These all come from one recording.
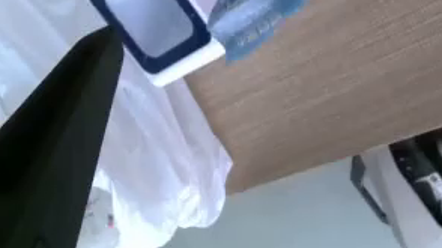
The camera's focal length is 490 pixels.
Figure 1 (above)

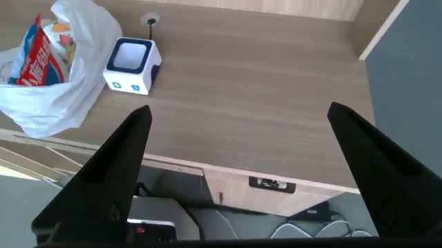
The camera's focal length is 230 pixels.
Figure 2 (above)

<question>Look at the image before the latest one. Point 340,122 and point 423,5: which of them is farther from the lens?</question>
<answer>Point 340,122, I'd say.</answer>
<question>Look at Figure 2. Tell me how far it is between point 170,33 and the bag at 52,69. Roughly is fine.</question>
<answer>My estimate is 29 cm.</answer>
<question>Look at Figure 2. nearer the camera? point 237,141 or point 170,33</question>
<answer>Point 237,141 is the nearer one.</answer>
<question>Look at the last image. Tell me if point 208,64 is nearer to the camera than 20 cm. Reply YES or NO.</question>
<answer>NO.</answer>
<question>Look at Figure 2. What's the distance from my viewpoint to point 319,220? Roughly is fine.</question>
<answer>Estimated at 104 cm.</answer>
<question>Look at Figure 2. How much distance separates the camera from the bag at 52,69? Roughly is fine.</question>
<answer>It's about 49 cm away.</answer>
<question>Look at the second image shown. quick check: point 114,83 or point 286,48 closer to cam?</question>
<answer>Point 114,83 is closer.</answer>
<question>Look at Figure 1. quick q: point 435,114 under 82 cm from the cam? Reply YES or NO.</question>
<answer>YES.</answer>
